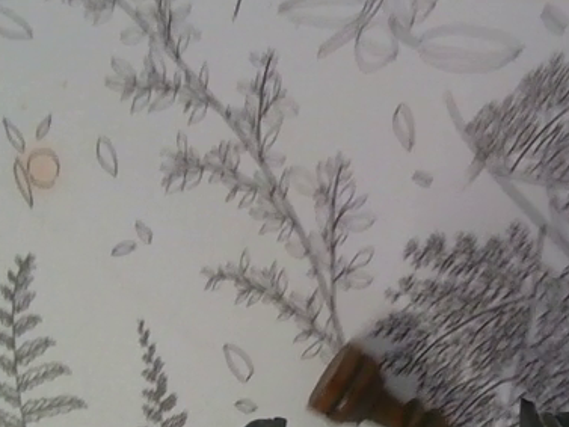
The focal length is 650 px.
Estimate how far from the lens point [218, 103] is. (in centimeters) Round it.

The camera is 14 centimeters from point [218, 103].

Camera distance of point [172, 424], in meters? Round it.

I'd estimate 0.14 meters.

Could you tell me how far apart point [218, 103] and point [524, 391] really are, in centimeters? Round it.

9 centimeters or so.

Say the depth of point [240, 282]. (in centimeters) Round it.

Somewhere near 14 centimeters.

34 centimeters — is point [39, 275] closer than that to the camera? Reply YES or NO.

YES.

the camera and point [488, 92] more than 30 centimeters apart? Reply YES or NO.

NO.

